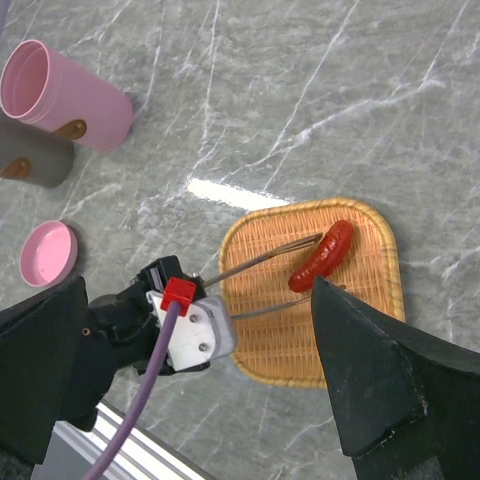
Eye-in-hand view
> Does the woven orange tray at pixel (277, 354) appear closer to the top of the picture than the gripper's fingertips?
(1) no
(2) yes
1
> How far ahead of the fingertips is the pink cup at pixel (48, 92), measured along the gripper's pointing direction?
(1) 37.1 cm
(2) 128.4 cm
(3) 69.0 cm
1
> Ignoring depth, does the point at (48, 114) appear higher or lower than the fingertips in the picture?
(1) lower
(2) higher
2
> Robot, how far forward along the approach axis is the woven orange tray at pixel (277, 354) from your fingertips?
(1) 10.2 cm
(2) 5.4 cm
1
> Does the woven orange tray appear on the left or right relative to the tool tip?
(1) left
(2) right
2
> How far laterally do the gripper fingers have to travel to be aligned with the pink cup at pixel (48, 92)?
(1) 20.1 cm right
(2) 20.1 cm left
2
